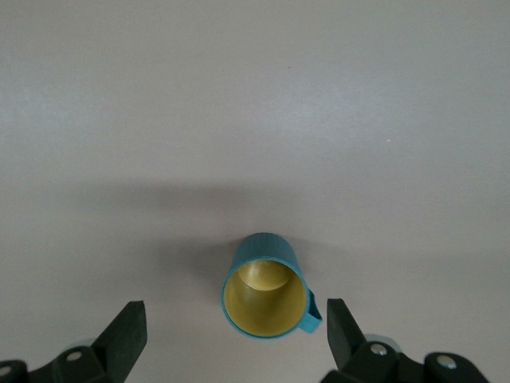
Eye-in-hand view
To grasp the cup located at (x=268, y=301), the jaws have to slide right.
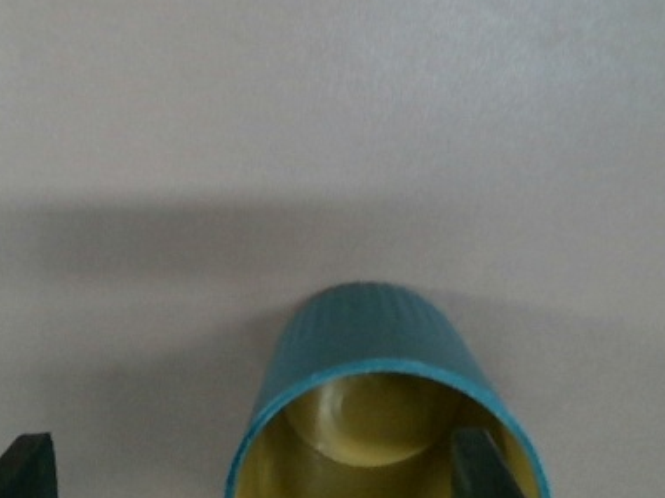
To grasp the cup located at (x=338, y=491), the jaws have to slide right.
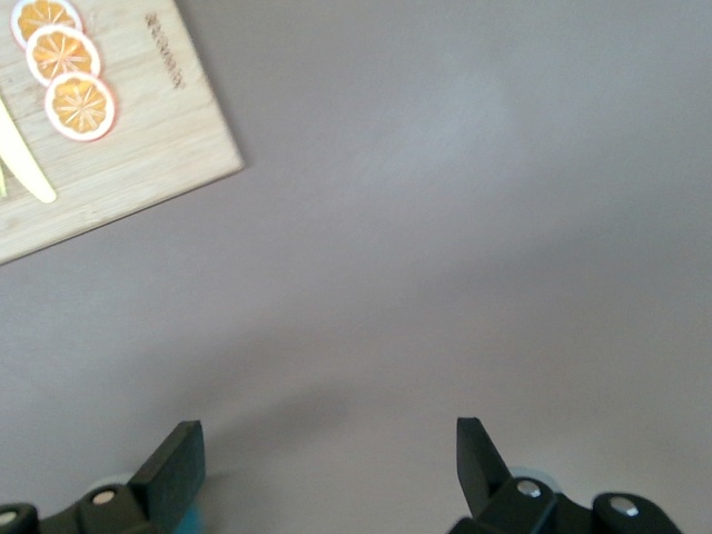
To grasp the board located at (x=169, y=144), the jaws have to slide left.
